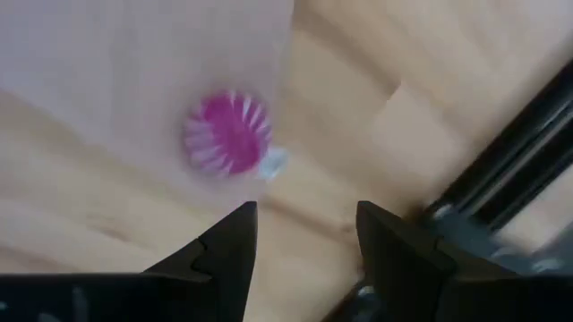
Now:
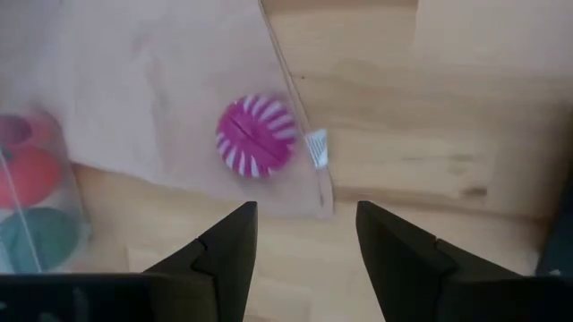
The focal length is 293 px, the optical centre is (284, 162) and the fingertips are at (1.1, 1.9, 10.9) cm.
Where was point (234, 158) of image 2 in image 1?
[212, 155]
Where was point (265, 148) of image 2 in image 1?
[240, 153]
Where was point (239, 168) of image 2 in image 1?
[209, 164]
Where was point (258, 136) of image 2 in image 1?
[244, 141]
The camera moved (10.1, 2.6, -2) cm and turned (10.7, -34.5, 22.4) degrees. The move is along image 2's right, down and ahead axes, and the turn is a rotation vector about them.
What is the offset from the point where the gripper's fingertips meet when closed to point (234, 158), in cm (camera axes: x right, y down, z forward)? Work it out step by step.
Same point in image 1: (212, 155)
Lens distortion: small
With the camera's turn undone = (212, 155) rotated by (-10.7, 34.5, -22.4) degrees = (405, 204)
Parallax in x = 405 - 234 = 171 px
Pixels from centre = 405 - 284 = 121 px
Depth = (focal length * move right - pixels from centre * move ahead) / parallax = (293 * 10.1 - 121 * (-2)) / 171 = (2959.3 - (-242)) / 171 = 3201.3 / 171 = 18.7 cm
Right of the camera = (x - centre x) * depth / focal length = (234 - 284) * 18.7 / 293 = -3.2 cm
Down from the camera = (y - centre y) * depth / focal length = (158 - 162) * 18.7 / 293 = -0.3 cm
From the fingertips = (right, down, depth) - fingertips = (-3.2, -0.3, 18.7) - (1.1, 1.9, 10.9) = (-4.3, -2.2, 7.8) cm
Between the fingers? no
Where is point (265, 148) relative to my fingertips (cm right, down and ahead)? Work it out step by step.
Same point in image 1: (240, 153)
Lens distortion: small
With the camera's turn undone = (240, 153) rotated by (-10.7, 34.5, -22.4) degrees = (435, 192)
Parallax in x = 435 - 265 = 170 px
Pixels from centre = 435 - 284 = 151 px
Depth = (focal length * move right - pixels from centre * move ahead) / parallax = (293 * 10.1 - 151 * (-2)) / 170 = (2959.3 - (-302)) / 170 = 3261.3 / 170 = 19.2 cm
Right of the camera = (x - centre x) * depth / focal length = (265 - 284) * 19.2 / 293 = -1.2 cm
Down from the camera = (y - centre y) * depth / focal length = (148 - 162) * 19.2 / 293 = -0.9 cm
From the fingertips = (right, down, depth) - fingertips = (-1.2, -0.9, 19.2) - (1.1, 1.9, 10.9) = (-2.3, -2.8, 8.3) cm
Between the fingers? no
